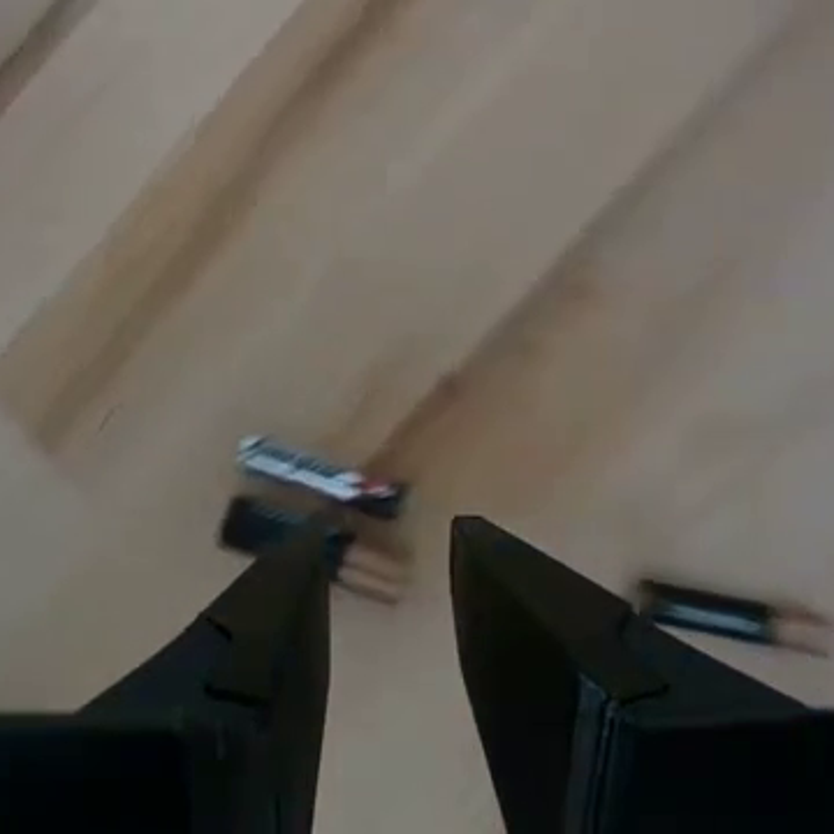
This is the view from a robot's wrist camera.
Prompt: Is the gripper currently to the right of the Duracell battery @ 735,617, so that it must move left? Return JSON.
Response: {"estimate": false}

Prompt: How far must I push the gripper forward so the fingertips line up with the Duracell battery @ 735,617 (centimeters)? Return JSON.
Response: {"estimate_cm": 6.1}

